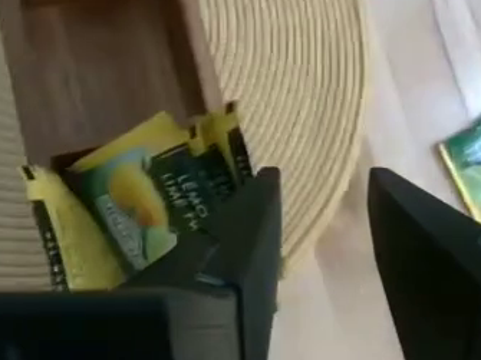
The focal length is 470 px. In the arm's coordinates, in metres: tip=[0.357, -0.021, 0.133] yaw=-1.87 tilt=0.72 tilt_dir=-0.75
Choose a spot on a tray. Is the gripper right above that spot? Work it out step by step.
Tray: at (105, 2)
Where the gripper would land: (211, 222)
Error right in the picture ≈ -0.062 m
Error up in the picture ≈ 0.105 m
Picture right, in the arm's axes = (cos(yaw), sin(yaw)) = (cos(-1.87), sin(-1.87)) = (-0.295, -0.956)
Picture up, in the arm's axes = (-sin(yaw), cos(yaw)) = (0.956, -0.295)
Move = error right × picture right + error up × picture up = -0.062 × (-0.295, -0.956) + 0.105 × (0.956, -0.295) = (0.119, 0.028) m
Target = tip + move = (0.357, -0.021) + (0.119, 0.028) = (0.476, 0.007) m
Length of the move = √(0.119² + 0.028²) = 0.122 m
Lined up (within 0.02 m)? 0.122 ≥ 0.02, so no
